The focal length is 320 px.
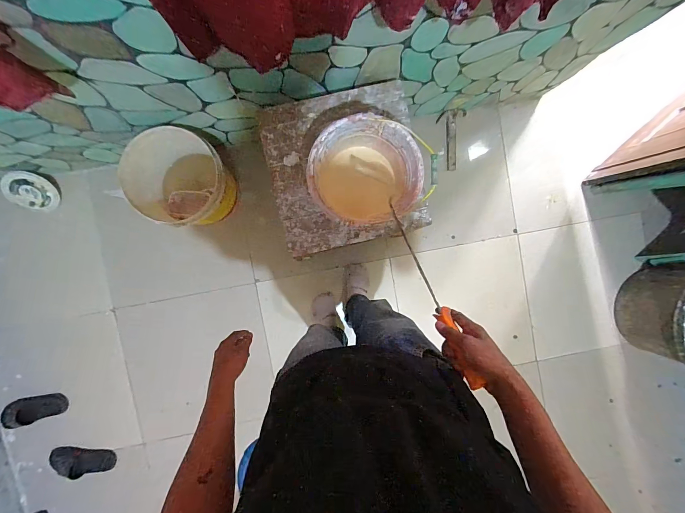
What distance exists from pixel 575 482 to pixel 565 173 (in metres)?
1.445

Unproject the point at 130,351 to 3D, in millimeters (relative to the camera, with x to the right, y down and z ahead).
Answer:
(-956, 426, 1449)

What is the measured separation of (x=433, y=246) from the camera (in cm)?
148.0

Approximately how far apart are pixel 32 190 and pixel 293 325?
1.176 m

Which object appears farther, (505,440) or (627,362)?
(627,362)

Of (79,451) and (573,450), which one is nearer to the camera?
(79,451)

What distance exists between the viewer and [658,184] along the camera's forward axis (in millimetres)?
1388

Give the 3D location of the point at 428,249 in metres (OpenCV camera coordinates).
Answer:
(0.398, -0.032, 1.491)

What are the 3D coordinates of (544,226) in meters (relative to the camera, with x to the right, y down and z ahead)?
(0.911, -0.137, 1.451)

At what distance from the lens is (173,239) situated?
1432mm

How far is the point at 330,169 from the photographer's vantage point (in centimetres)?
92.9

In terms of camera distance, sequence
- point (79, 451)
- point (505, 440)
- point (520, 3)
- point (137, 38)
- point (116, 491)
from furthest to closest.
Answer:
point (116, 491) > point (79, 451) > point (137, 38) > point (520, 3) > point (505, 440)

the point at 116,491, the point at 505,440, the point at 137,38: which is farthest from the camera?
the point at 116,491

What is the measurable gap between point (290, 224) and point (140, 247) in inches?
33.58

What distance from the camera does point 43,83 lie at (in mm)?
607

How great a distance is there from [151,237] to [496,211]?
1.545m

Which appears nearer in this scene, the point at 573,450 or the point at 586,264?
the point at 586,264

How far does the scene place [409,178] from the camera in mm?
835

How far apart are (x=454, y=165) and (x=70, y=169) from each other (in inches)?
62.52

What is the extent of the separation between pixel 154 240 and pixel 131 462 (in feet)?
3.336

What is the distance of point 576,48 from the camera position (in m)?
0.988

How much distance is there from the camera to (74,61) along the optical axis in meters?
0.704

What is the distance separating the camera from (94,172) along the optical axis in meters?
1.338
